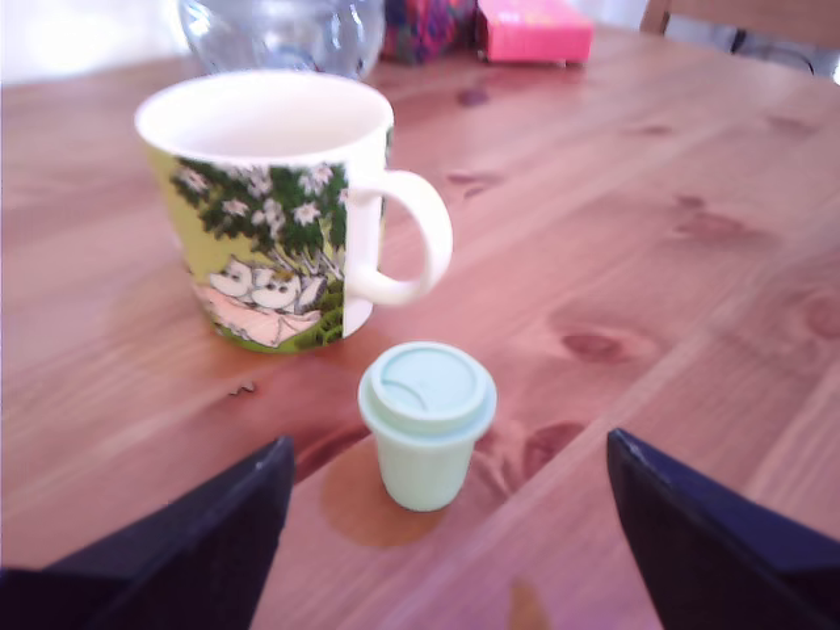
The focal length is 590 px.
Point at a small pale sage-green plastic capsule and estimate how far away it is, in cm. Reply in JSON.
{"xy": [427, 442], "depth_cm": 14.3}
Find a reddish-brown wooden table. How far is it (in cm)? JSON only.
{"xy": [683, 263], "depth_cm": 28.3}
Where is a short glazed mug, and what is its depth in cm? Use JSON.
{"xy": [278, 211], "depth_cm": 17.9}
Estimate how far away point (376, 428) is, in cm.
14.8
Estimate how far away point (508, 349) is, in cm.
23.0
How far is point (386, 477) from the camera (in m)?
0.168
